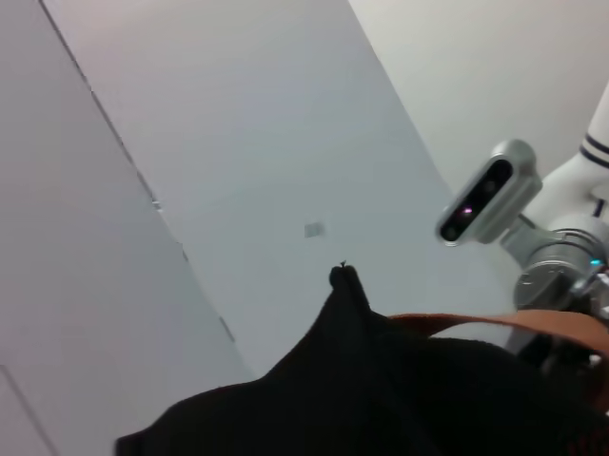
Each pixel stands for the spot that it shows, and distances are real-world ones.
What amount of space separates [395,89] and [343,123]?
86mm

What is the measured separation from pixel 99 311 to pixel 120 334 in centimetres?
3.8

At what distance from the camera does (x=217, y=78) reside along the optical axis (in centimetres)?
85.1

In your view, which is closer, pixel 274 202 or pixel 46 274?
pixel 46 274

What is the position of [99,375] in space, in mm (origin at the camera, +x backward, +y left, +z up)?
(-620, 211, -154)

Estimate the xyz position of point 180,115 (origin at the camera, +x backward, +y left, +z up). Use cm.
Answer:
(-86.2, 17.5, 17.2)

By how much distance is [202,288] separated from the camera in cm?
88.4

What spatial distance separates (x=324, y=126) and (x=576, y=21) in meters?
0.360

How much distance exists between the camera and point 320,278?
868mm

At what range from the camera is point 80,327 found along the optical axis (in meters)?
0.627

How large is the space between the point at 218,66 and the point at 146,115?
130 millimetres

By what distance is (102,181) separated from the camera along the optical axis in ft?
2.576

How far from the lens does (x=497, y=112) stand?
811 millimetres

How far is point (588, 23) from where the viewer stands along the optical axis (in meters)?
0.773

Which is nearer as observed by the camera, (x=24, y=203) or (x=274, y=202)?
(x=24, y=203)

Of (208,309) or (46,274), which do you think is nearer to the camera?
(46,274)

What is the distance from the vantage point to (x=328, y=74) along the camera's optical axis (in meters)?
0.834

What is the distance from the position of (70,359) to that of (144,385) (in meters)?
0.110

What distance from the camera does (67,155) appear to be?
0.745 metres

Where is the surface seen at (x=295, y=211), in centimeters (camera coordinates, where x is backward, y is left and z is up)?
(-86.2, 0.4, 2.9)

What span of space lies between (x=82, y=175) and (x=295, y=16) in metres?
0.369
